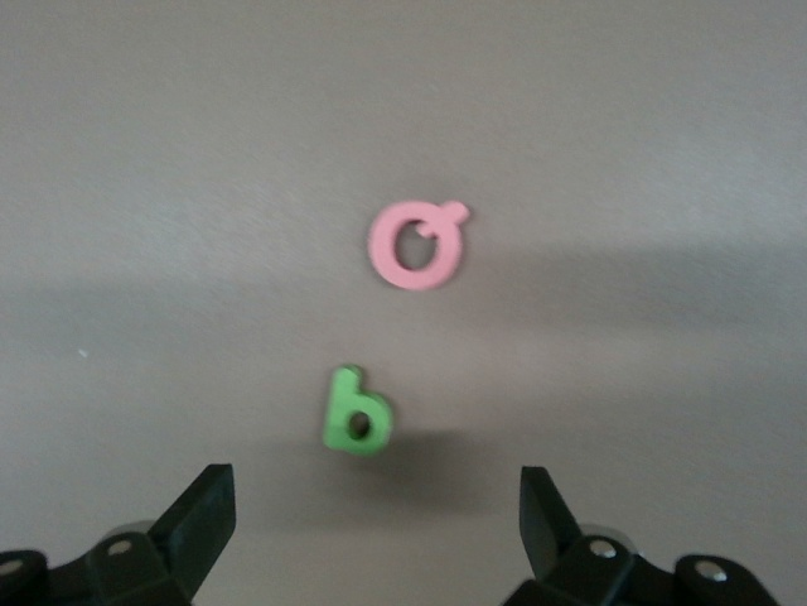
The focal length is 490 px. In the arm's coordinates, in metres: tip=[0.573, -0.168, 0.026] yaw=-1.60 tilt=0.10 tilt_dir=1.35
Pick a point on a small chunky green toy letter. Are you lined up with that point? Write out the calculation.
Small chunky green toy letter: pixel (359, 415)
Going straight down, the gripper lands at: (390, 456)
Offset right in the image ≈ -0.011 m
Offset up in the image ≈ 0.017 m
Image right, in the arm's axes = (cos(yaw), sin(yaw)) = (cos(-1.60), sin(-1.60)) = (-0.029, -1.000)
Image up, in the arm's axes = (-sin(yaw), cos(yaw)) = (1.000, -0.029)
Move = offset right * image right + offset up * image up = -0.011 * (-0.029, -1.000) + 0.017 * (1.000, -0.029) = (0.017, 0.011) m
Goal = tip + move = (0.573, -0.168) + (0.017, 0.011) = (0.590, -0.157) m
Length of the move = sqrt(0.017^2 + 0.011^2) = 0.02025 m
Lined up (within 0.02 m)? 0.02025 >= 0.02, so no
